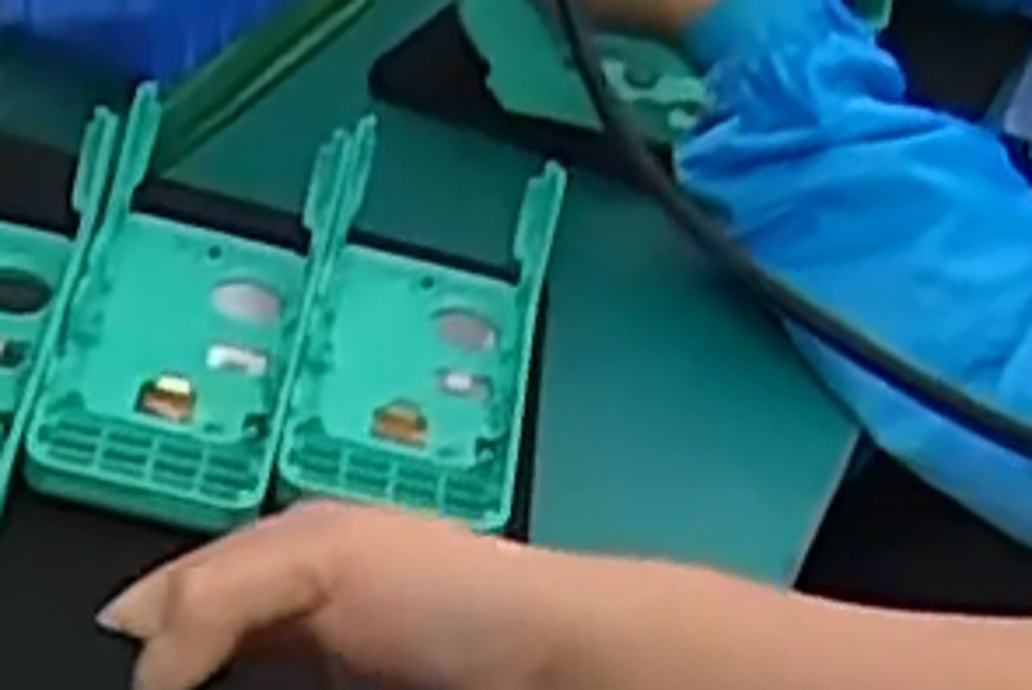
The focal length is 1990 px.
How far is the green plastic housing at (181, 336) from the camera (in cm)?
64.2
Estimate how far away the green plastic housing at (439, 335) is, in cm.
66.7
